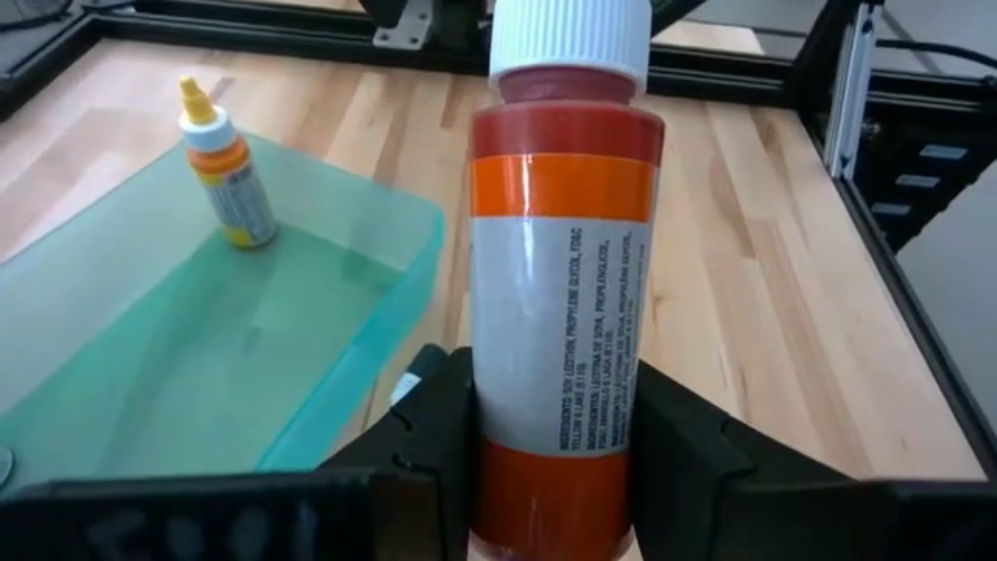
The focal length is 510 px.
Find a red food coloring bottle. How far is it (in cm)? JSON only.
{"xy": [564, 248], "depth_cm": 7.6}
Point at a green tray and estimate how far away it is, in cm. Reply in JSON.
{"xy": [189, 359], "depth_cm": 30.0}
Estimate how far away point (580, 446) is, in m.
0.080
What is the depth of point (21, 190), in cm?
37.3
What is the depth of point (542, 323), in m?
0.077
